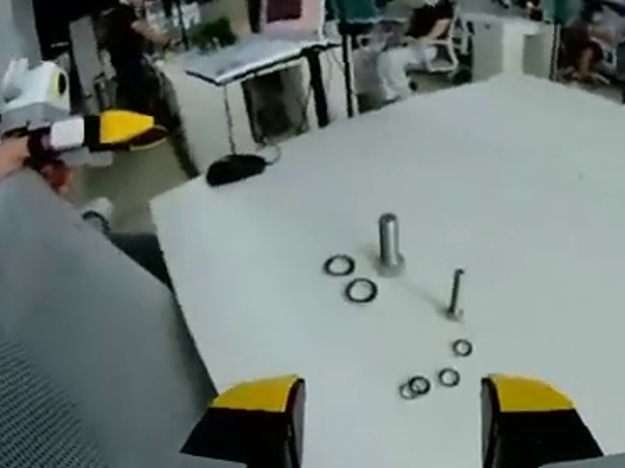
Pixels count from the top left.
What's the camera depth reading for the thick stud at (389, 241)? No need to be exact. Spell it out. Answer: One foot
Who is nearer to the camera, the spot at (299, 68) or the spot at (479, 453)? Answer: The spot at (479, 453)
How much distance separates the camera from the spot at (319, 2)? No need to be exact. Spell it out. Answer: Two feet
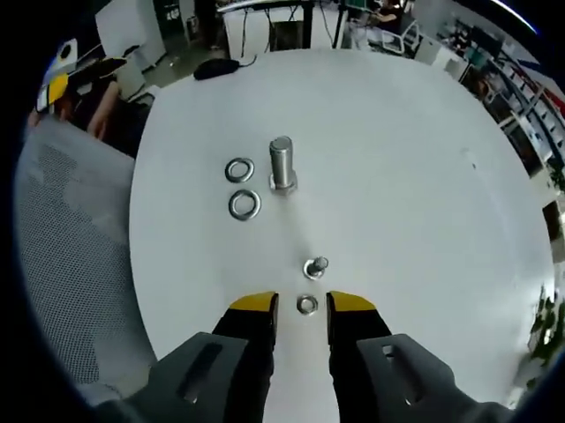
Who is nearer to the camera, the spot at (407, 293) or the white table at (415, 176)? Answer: The spot at (407, 293)
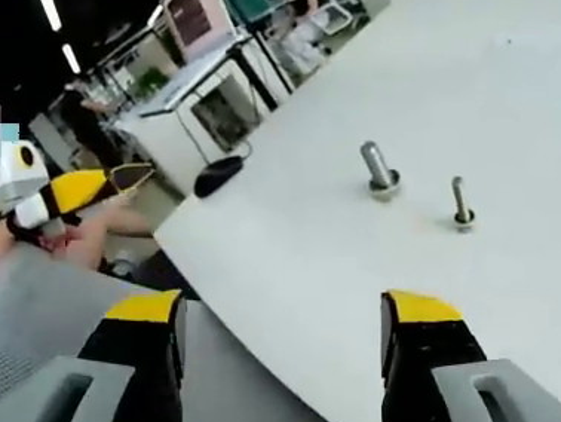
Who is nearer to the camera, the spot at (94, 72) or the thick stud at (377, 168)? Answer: The thick stud at (377, 168)
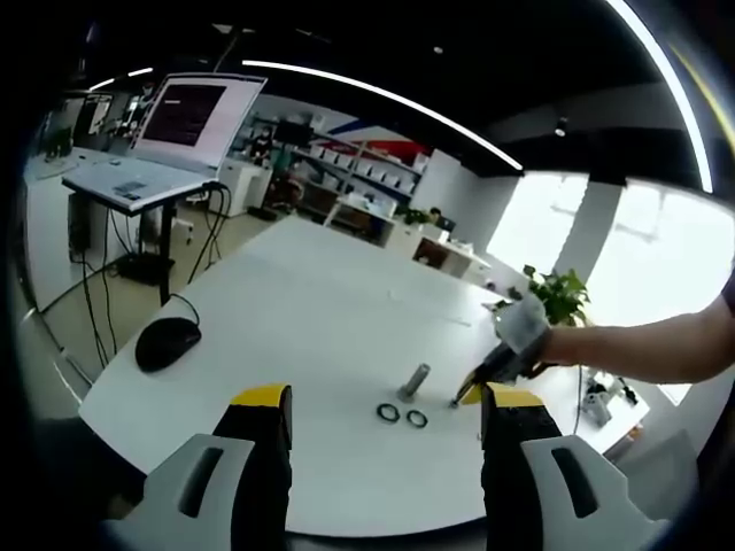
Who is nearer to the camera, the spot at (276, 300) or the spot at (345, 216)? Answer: The spot at (276, 300)
